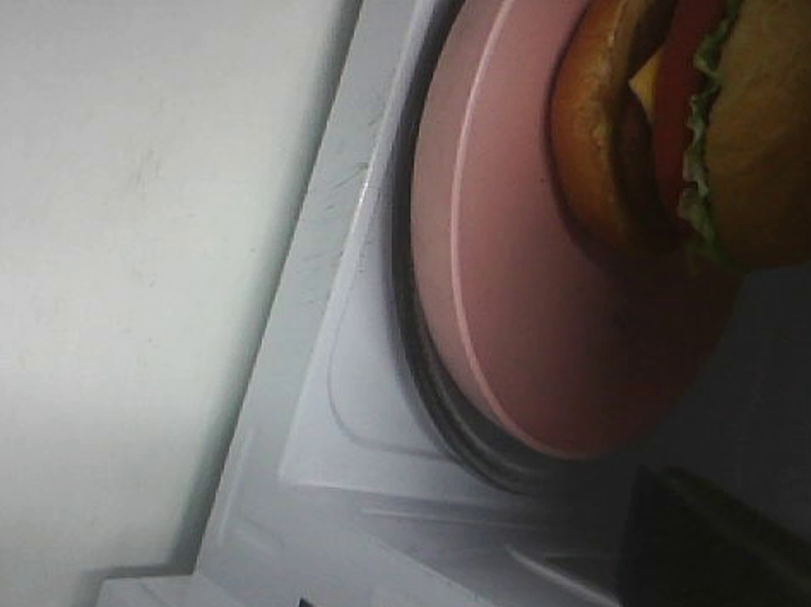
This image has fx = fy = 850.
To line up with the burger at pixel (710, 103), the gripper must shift right.
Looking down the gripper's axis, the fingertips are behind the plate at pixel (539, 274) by 0.209 m.
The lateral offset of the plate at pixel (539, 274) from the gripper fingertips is 0.097 m right.
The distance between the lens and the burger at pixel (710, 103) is 0.268 m.
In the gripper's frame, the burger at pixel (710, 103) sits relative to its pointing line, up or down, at 0.037 m up.
